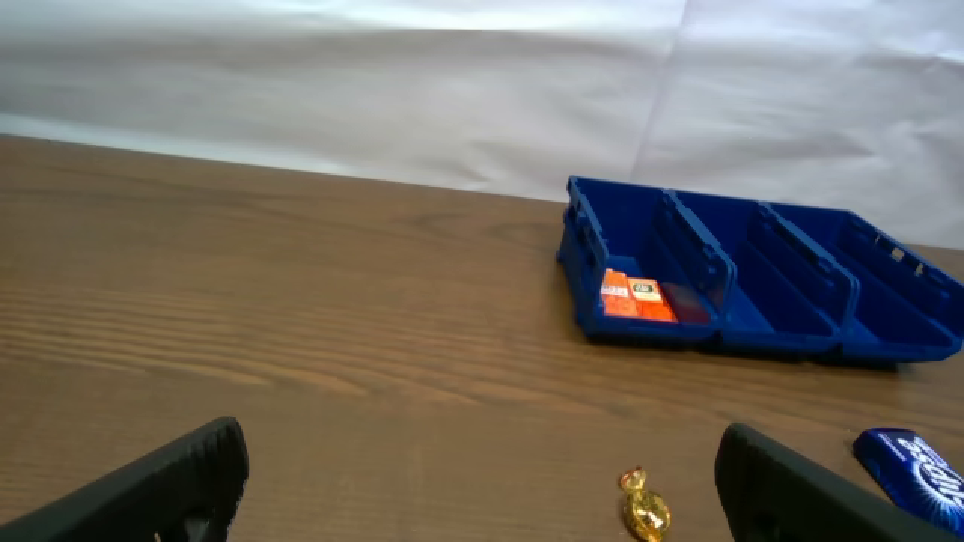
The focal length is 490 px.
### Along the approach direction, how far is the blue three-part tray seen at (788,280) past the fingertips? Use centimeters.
~32.4 centimetres

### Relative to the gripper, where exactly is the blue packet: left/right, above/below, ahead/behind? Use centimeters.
25.2 centimetres to the right; 16.0 centimetres down; 14.2 centimetres forward

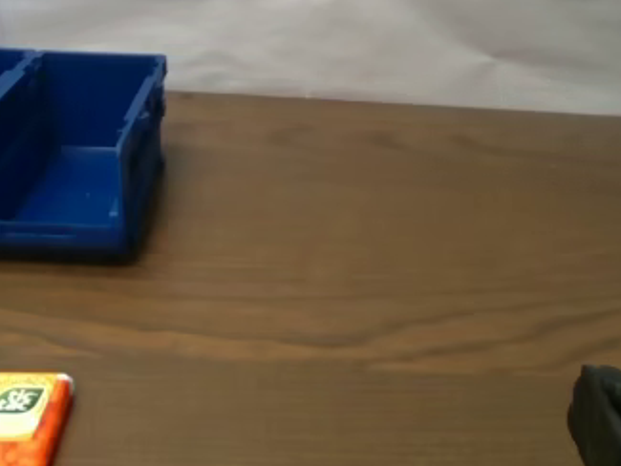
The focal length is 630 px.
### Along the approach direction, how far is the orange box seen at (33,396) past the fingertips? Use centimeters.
~11.8 centimetres

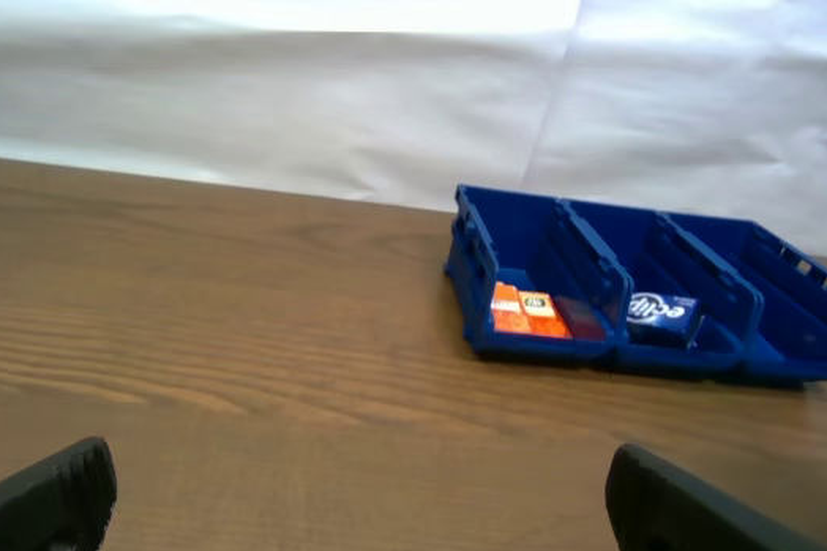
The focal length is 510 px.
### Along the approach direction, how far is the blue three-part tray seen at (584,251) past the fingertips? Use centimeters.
~31.7 centimetres

